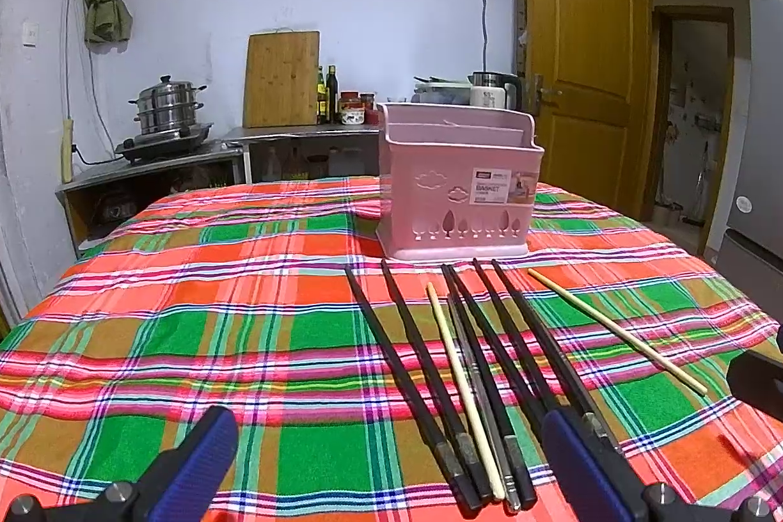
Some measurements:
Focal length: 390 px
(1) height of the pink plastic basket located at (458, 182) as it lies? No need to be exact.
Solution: Approximately 12 cm
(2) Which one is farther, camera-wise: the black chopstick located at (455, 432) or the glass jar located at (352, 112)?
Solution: The glass jar
